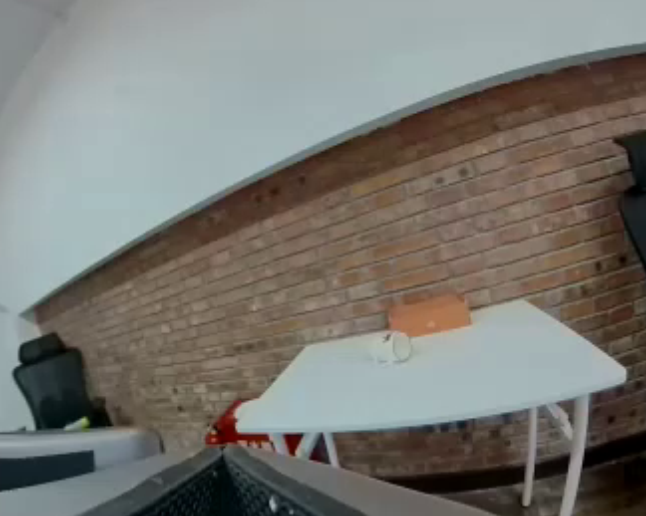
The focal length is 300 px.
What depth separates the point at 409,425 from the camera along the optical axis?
0.523 m

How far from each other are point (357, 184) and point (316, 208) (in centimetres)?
17.4

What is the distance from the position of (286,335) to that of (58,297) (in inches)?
72.25

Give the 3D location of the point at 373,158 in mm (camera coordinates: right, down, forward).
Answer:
(186, -349, 1100)

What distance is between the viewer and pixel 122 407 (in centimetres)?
153.6

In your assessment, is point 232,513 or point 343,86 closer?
point 232,513

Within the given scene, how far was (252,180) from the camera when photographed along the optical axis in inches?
43.47

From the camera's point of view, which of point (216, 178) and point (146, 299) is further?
point (146, 299)

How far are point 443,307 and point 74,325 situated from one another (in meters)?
2.236

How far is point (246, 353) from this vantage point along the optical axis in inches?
50.05

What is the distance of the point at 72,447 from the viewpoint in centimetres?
7.4

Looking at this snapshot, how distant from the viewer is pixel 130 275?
4.660ft

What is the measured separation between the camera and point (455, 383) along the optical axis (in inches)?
23.96

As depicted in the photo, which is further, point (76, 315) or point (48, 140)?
point (76, 315)

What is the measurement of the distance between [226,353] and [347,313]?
597 millimetres

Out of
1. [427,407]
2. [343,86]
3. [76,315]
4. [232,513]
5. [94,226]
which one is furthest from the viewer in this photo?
[76,315]

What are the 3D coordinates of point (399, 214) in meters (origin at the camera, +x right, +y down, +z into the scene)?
(0.266, -0.152, 1.094)

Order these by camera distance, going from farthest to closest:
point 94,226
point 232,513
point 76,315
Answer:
point 76,315
point 94,226
point 232,513

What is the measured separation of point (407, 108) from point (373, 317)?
70.6 centimetres

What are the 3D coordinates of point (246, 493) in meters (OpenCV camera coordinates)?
(-0.020, 0.075, 0.077)

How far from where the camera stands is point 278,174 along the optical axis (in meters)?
1.184

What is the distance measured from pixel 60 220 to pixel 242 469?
2.020 meters

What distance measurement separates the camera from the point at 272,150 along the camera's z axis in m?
1.036
